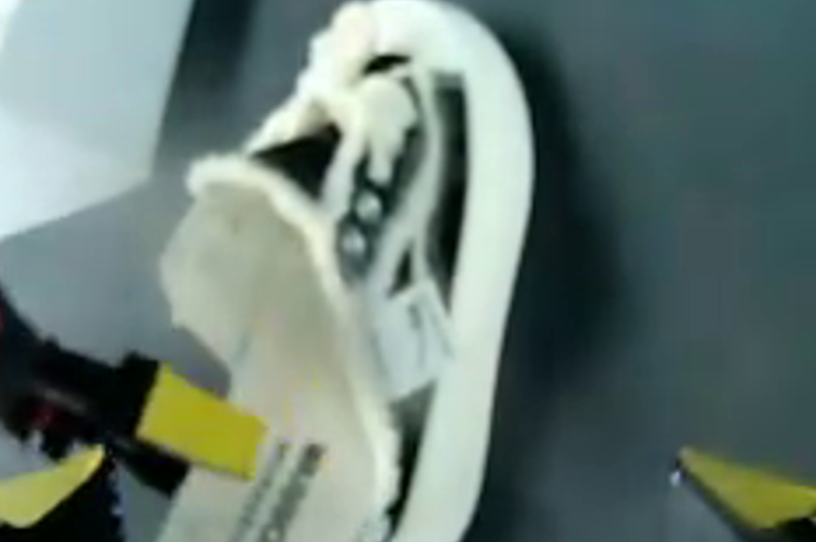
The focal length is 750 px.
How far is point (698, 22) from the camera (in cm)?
30.3
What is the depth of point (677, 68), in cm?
30.1
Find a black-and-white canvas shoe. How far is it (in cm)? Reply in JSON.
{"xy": [344, 253], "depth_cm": 24.6}
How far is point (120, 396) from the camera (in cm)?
23.5
